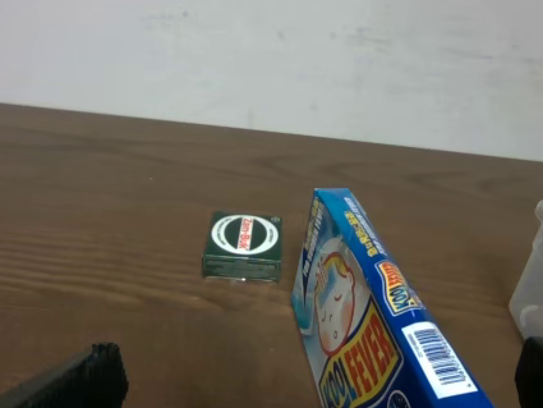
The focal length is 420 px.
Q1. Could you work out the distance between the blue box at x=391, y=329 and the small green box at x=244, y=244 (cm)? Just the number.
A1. 18.4

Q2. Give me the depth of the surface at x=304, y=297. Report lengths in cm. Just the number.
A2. 29.2

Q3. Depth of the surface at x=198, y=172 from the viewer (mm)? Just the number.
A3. 492

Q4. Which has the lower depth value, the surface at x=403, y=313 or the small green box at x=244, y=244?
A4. surface at x=403, y=313

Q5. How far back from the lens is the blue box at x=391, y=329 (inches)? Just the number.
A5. 6.9

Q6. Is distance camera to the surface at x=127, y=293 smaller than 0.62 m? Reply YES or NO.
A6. YES.

